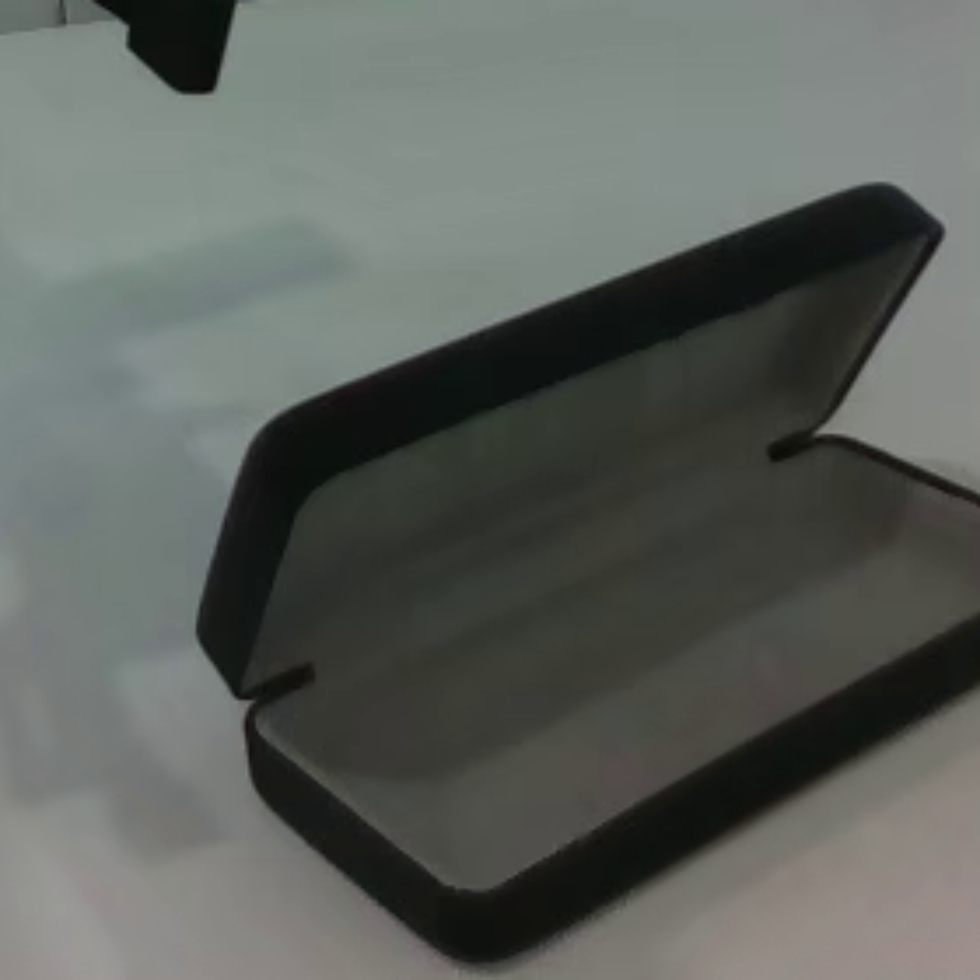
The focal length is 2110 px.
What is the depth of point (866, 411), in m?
0.525
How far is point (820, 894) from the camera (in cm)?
37.1
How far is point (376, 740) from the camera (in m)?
0.402
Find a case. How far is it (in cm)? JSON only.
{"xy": [649, 635], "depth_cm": 43.3}
